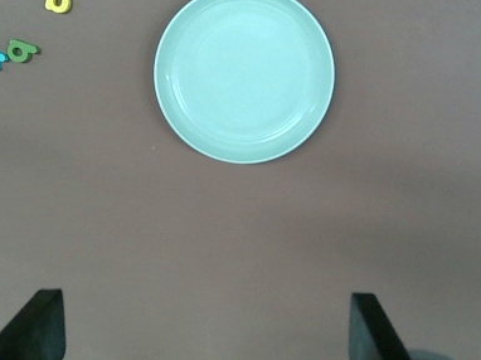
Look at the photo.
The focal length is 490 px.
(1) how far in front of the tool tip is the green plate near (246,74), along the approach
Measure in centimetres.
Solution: 40.4 centimetres.
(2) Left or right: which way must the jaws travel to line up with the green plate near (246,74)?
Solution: Right.
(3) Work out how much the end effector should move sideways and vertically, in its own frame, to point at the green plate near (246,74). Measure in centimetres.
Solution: Right 1.7 centimetres, up 7.2 centimetres.
